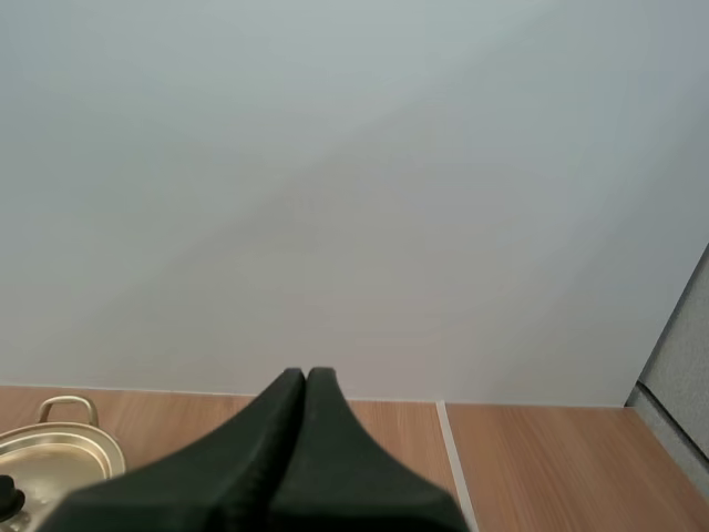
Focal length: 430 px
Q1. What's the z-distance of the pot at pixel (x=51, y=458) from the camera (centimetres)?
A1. 37.9

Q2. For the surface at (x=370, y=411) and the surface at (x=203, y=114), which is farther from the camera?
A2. surface at (x=370, y=411)

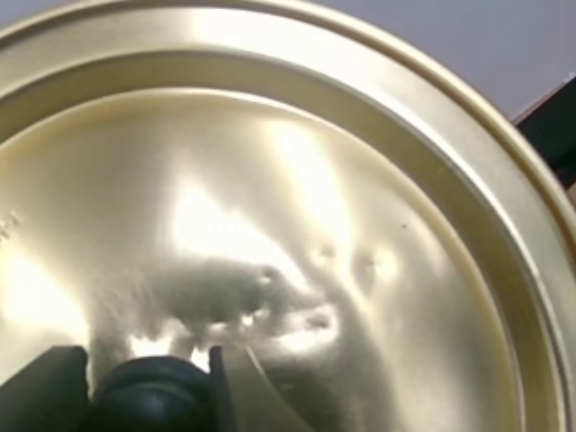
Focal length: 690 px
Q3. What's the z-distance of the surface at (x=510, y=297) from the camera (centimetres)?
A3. 13.7

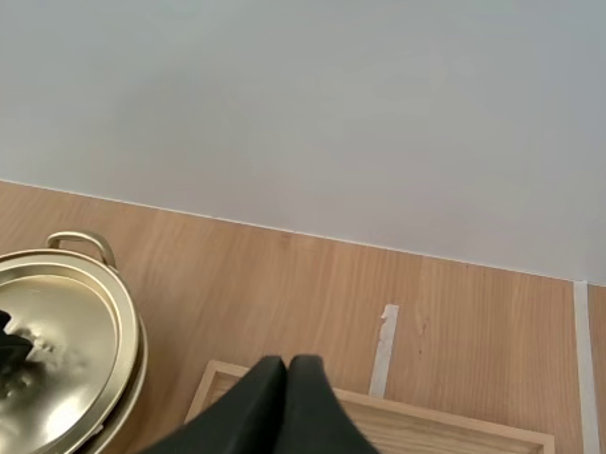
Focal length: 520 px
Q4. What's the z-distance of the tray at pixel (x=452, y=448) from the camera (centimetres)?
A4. 35.9

